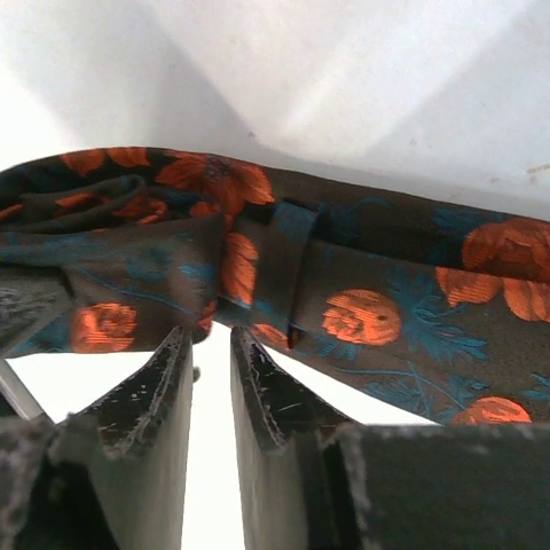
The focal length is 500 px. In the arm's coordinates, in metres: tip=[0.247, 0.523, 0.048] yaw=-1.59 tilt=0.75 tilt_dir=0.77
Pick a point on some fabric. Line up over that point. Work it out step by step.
Fabric: pixel (485, 315)
Spot straight below the gripper: (241, 311)
Gap right in the image ≈ 0.070 m
Gap up in the image ≈ 0.015 m
Image right, in the arm's axes = (cos(yaw), sin(yaw)) = (cos(-1.59), sin(-1.59)) = (-0.019, -1.000)
Image up, in the arm's axes = (-sin(yaw), cos(yaw)) = (1.000, -0.019)
Move = gap right · image right + gap up · image up = 0.070 · (-0.019, -1.000) + 0.015 · (1.000, -0.019) = (0.014, -0.070) m
Target = tip + move = (0.247, 0.523) + (0.014, -0.070) = (0.261, 0.453) m
Distance to move = √(0.014² + (-0.070)²) = 0.071 m
Lined up already (within 0.02 m)? 0.071 ≥ 0.02, so no
